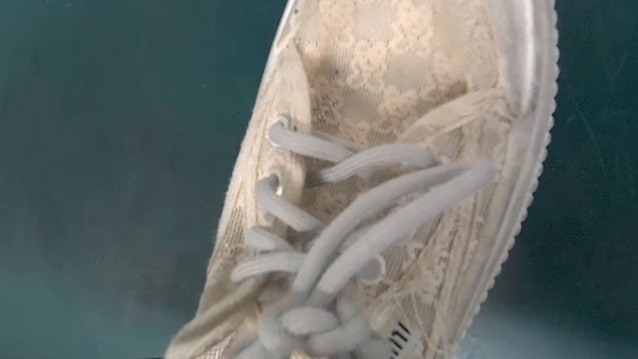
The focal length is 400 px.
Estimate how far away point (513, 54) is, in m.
0.115
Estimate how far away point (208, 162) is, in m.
0.203
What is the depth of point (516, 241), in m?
0.151
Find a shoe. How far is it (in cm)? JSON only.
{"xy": [415, 144], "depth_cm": 12.7}
